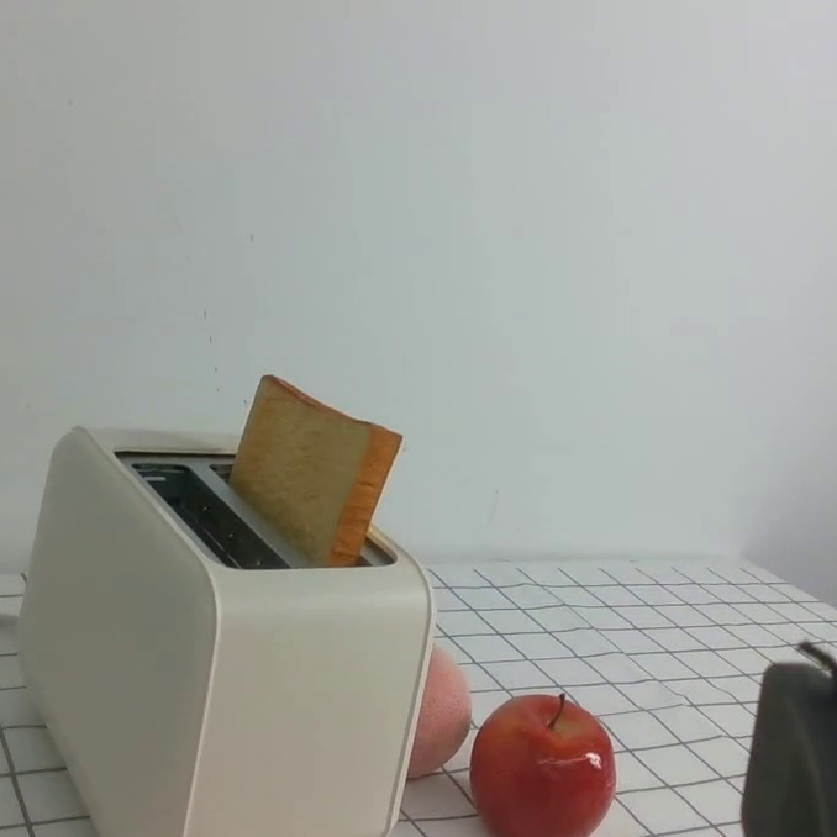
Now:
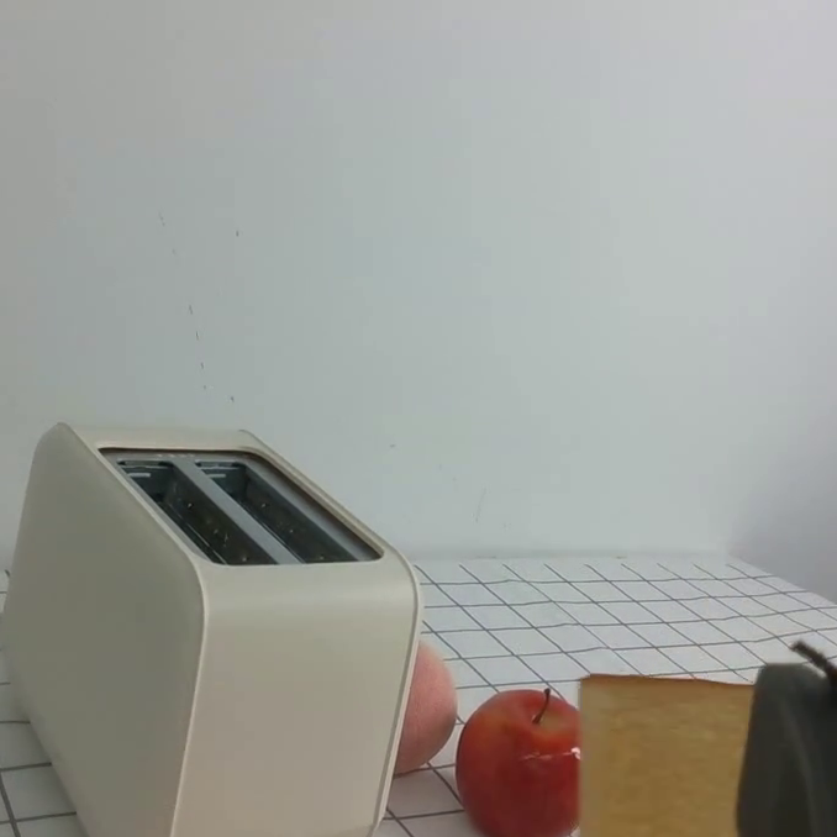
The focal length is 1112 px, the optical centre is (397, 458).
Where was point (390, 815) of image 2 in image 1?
[405, 817]
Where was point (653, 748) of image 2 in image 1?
moved
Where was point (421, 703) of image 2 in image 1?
[435, 707]
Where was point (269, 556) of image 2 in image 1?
[283, 560]
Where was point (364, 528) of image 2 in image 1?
[378, 533]
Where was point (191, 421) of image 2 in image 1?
[205, 425]
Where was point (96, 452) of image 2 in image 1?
[112, 456]
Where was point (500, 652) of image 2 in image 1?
[514, 656]
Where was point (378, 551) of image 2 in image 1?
[391, 555]
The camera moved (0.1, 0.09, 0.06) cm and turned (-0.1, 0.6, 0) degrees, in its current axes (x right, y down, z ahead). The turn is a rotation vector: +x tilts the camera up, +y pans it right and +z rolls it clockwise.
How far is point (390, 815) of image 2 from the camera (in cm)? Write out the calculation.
In image 1: (405, 817)
Lens distortion: small
Without the rotation = (405, 817) rotated by (0.1, -0.6, 0) degrees = (393, 815)
Parallax in x = 393 - 390 = 3 px, too small to triangulate
Depth by eye ≈ 59.8 cm
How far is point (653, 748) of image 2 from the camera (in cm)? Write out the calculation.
In image 1: it moved, so can't triangulate
Depth by eye ≈ 33.6 cm
